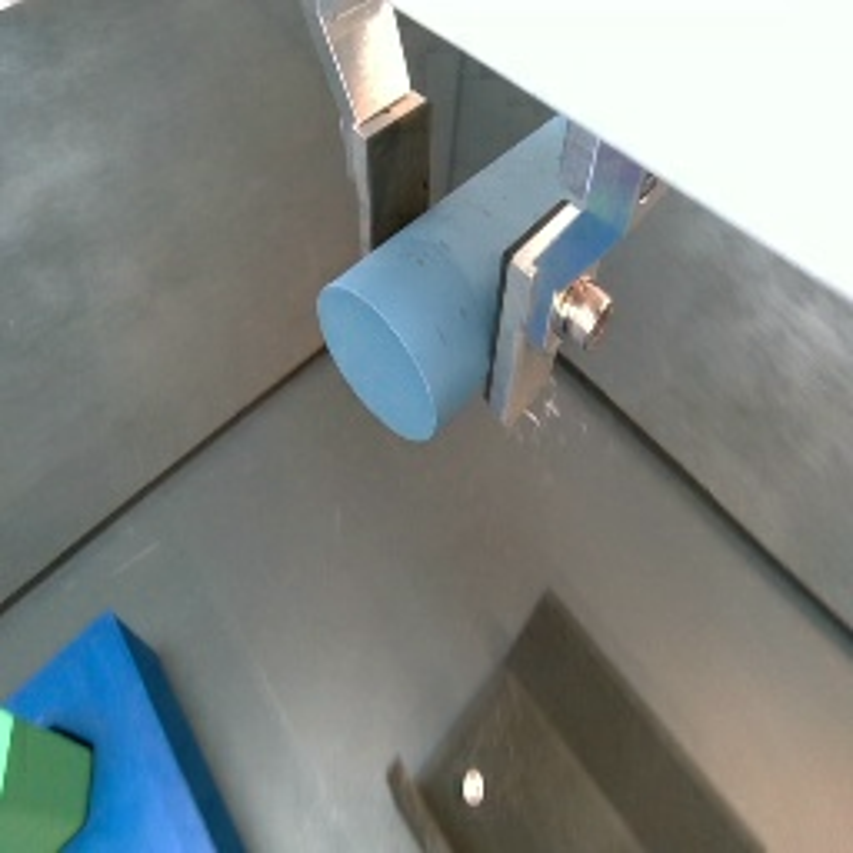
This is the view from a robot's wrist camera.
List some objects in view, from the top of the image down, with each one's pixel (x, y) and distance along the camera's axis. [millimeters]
- metal bracket: [384, 124], 133 mm
- metal bracket: [551, 294], 111 mm
- green block: [44, 774], 195 mm
- blue block: [151, 791], 216 mm

